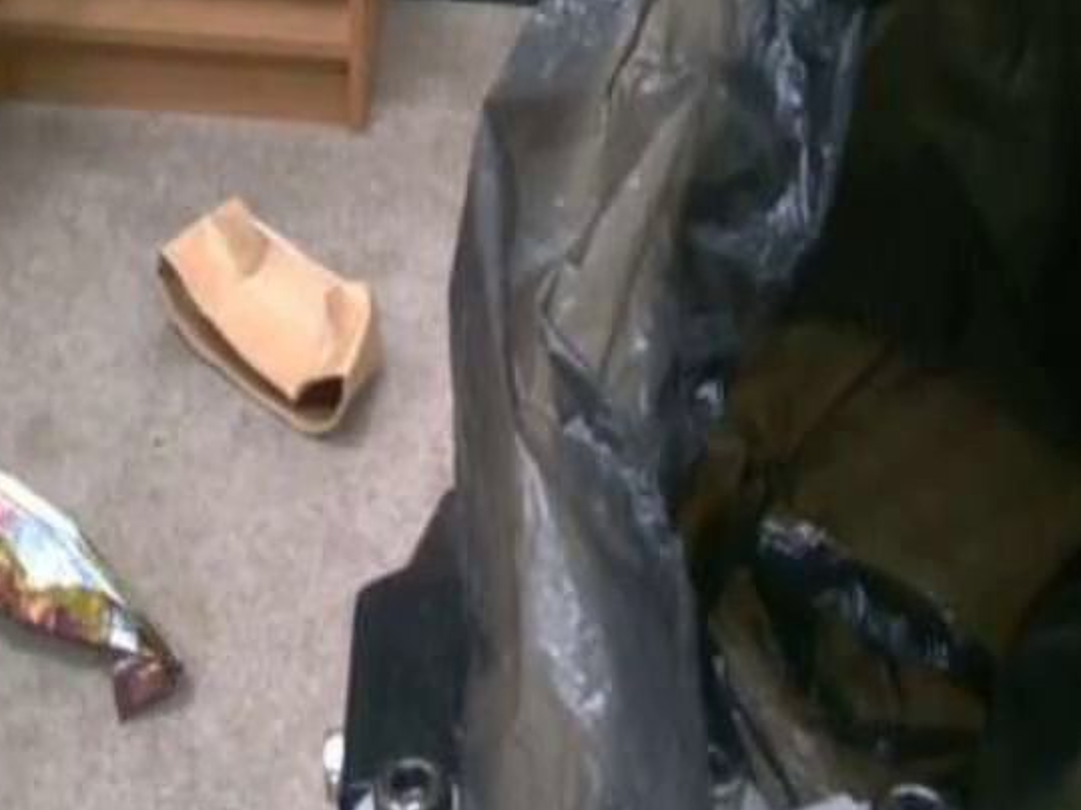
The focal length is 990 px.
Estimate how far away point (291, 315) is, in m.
0.733
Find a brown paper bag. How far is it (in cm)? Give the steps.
Position in the image: (289, 327)
Opposite edges: (171, 243), (364, 382)
Span in pixels = sqrt((364 - 171)^2 + (382 - 243)^2) = 238 px
Actual span ≈ 18.3 cm
Depth = focal length * actual span / span in pixels = 990 * 18.3 / 238 = 76.1 cm
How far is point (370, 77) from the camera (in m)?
1.014
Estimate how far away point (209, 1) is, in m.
1.030
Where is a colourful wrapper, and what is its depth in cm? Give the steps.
Position in the image: (15, 548)
Opposite edges: (25, 625), (92, 547)
Span in pixels = sqrt((92 - 25)^2 + (625 - 547)^2) = 103 px
Actual span ≈ 6.1 cm
Depth = focal length * actual span / span in pixels = 990 * 6.1 / 103 = 58.6 cm
